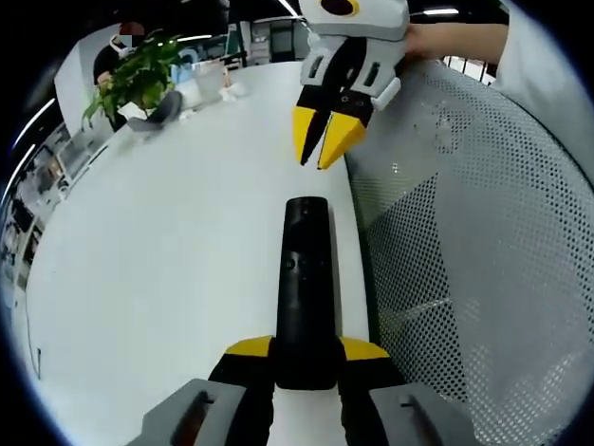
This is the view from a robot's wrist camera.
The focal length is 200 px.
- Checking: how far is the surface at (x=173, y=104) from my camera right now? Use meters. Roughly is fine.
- Roughly 0.43 m from the viewpoint.
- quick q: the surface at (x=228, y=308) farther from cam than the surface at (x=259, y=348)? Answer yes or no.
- Yes
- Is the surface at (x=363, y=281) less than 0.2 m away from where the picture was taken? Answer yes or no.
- Yes
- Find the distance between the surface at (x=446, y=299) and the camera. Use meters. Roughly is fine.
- It's roughly 0.12 m from the lens.
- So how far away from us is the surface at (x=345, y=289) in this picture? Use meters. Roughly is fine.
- 0.14 m, roughly.
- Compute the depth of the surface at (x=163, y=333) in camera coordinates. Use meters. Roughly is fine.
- About 0.13 m from the camera.
